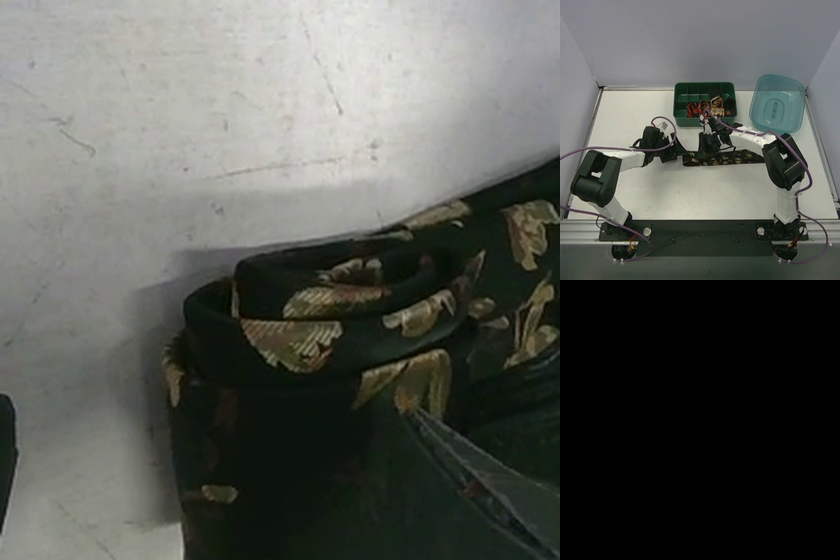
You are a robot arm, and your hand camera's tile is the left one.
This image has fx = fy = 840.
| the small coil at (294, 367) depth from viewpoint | 15 cm |
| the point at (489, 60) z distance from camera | 23 cm |
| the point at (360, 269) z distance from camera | 17 cm |
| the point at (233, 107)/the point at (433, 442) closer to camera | The point at (433, 442) |
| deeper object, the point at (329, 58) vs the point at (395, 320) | The point at (329, 58) |
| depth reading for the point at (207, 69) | 16 cm |
